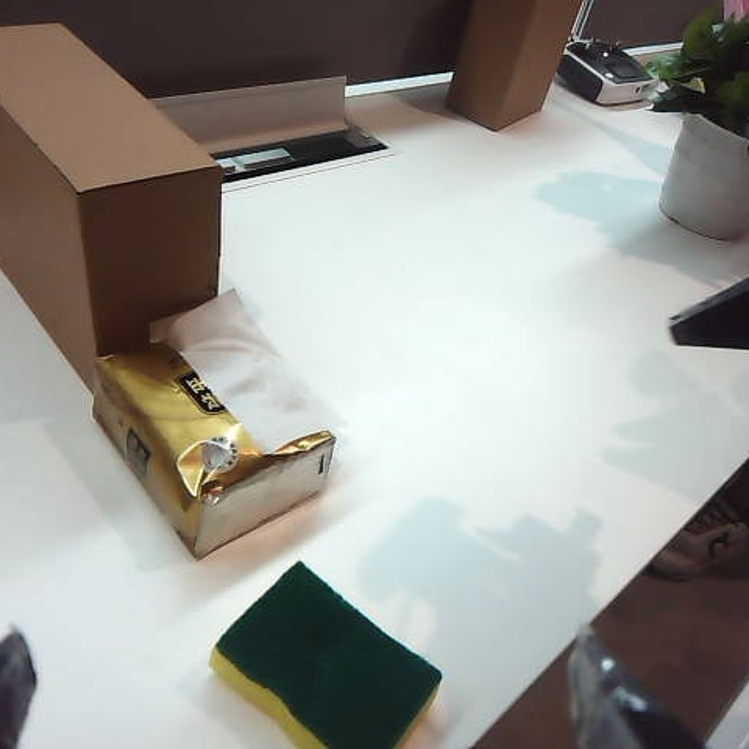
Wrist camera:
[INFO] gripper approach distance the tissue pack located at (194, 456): 27.5cm
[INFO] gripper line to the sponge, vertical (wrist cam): 23.4cm down
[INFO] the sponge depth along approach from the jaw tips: 17.6cm
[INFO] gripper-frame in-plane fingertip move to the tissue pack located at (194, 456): 9.6cm to the left, 16.3cm down
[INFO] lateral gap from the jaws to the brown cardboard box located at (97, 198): 14.4cm to the left
